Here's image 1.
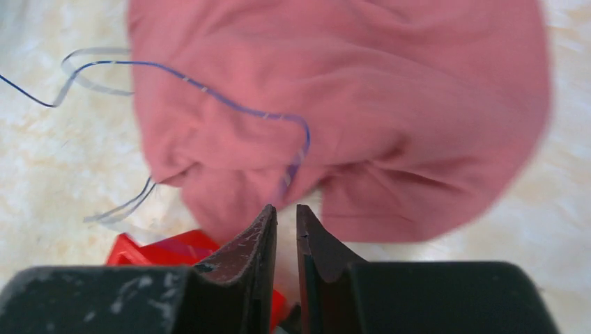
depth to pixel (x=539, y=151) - 18.8 centimeters.
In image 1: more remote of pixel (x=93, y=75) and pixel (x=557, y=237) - Pixel (x=93, y=75).
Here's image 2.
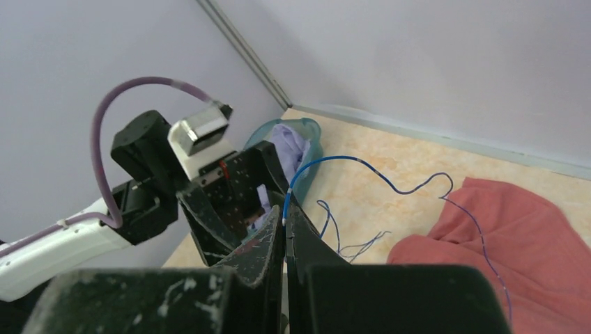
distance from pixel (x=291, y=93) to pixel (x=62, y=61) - 61.9 centimeters.
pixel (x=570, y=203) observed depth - 46.8 centimeters.
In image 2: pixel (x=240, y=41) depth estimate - 89.2 centimeters.
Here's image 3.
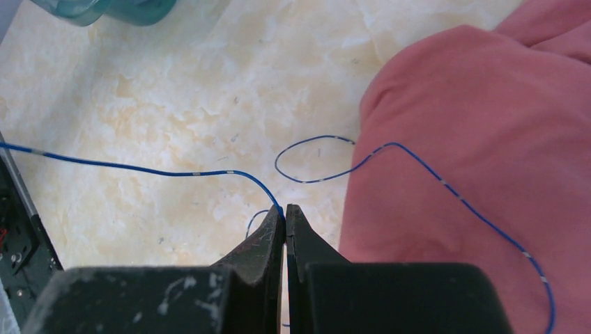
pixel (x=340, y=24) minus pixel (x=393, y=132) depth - 7.2 centimeters.
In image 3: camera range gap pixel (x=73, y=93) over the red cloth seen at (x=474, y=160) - 26.5 centimeters.
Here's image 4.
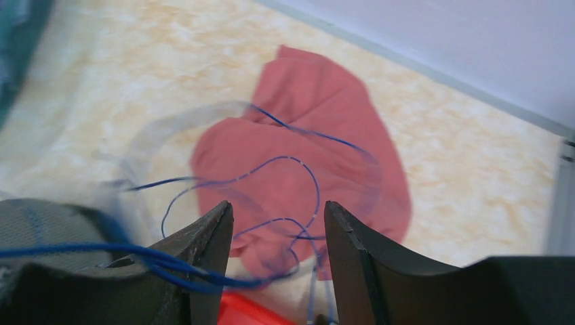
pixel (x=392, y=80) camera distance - 47.2 centimeters.
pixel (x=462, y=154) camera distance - 45.4 centimeters.
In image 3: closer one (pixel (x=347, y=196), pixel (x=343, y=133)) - Pixel (x=347, y=196).
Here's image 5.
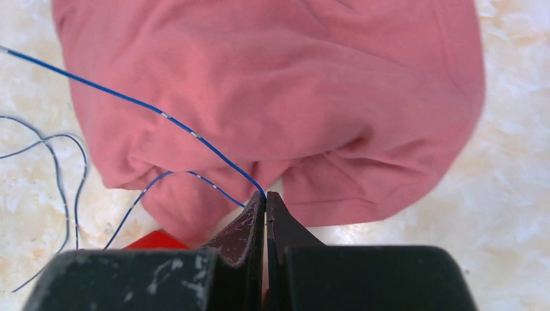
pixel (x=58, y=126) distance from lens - 25.7 centimeters.
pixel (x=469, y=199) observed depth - 20.2 centimeters.
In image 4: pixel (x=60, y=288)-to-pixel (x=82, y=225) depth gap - 27.2 centimeters.
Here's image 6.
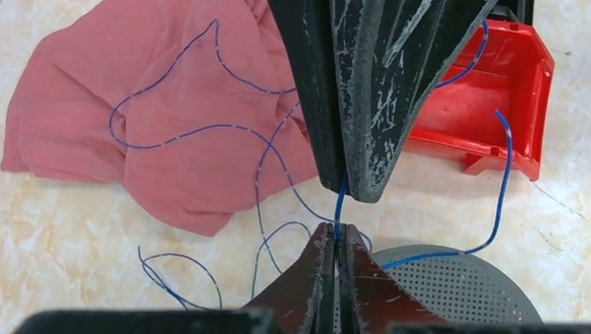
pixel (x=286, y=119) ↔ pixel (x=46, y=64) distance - 28.0 centimeters.
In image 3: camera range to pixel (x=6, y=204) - 45.3 centimeters.
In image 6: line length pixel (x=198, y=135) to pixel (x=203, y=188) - 4.7 centimeters.
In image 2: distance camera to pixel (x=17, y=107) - 64.2 centimeters.
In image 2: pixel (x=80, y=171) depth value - 75.1 centimeters.
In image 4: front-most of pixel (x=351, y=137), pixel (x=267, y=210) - Pixel (x=267, y=210).
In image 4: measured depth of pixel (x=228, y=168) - 35.6 centimeters.
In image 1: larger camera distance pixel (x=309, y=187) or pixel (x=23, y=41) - Pixel (x=23, y=41).
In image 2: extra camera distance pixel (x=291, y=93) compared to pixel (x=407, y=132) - 30.4 centimeters.
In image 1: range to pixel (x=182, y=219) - 27.8 centimeters.
